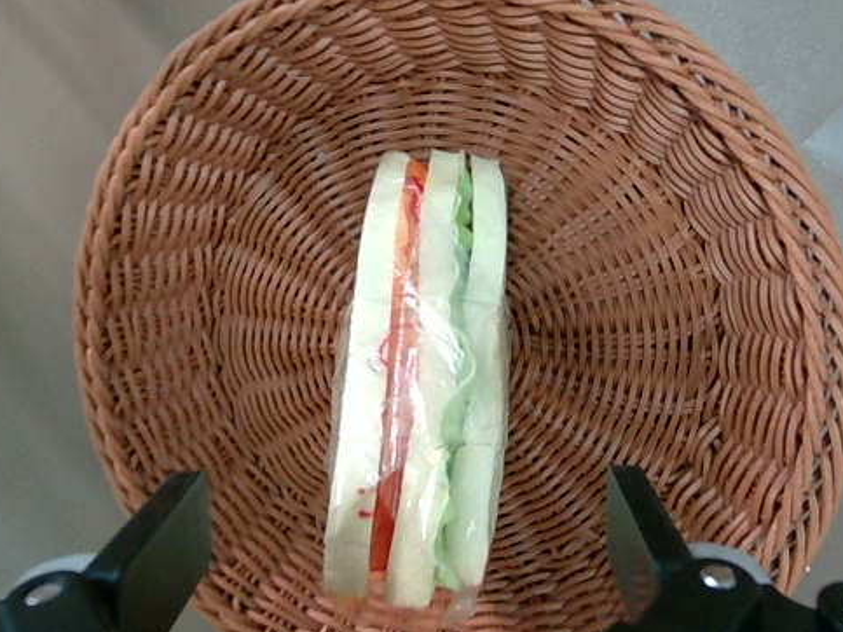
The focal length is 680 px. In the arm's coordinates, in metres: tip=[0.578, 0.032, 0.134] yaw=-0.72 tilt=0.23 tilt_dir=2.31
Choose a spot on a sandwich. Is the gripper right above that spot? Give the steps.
Sandwich: pixel (418, 386)
Going straight down, the gripper lands at: (441, 389)
Gap right in the picture ≈ -0.007 m
Gap up in the picture ≈ 0.000 m
Picture right, in the arm's axes = (cos(yaw), sin(yaw)) = (cos(-0.72), sin(-0.72)) = (0.752, -0.659)
Picture up, in the arm's axes = (-sin(yaw), cos(yaw)) = (0.659, 0.752)
Move = gap right * picture right + gap up * picture up = -0.007 * (0.752, -0.659) + 0.000 * (0.659, 0.752) = (-0.005, 0.005) m
Goal = tip + move = (0.578, 0.032) + (-0.005, 0.005) = (0.573, 0.037) m
Distance to move = sqrt((-0.005)^2 + 0.005^2) = 0.007 m
Lined up (within 0.02 m)? 0.007 < 0.02, so yes
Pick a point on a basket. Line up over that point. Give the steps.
Basket: pixel (730, 238)
Going straight down, the gripper lands at: (441, 389)
Gap right in the picture ≈ 0.091 m
Gap up in the picture ≈ 0.037 m
Picture right, in the arm's axes = (cos(yaw), sin(yaw)) = (cos(-0.72), sin(-0.72)) = (0.752, -0.659)
Picture up, in the arm's axes = (-sin(yaw), cos(yaw)) = (0.659, 0.752)
Move = gap right * picture right + gap up * picture up = 0.091 * (0.752, -0.659) + 0.037 * (0.659, 0.752) = (0.093, -0.032) m
Goal = tip + move = (0.578, 0.032) + (0.093, -0.032) = (0.671, 0.000) m
Distance to move = sqrt(0.093^2 + (-0.032)^2) = 0.098 m
Lined up already (within 0.02 m)? 0.098 >= 0.02, so no
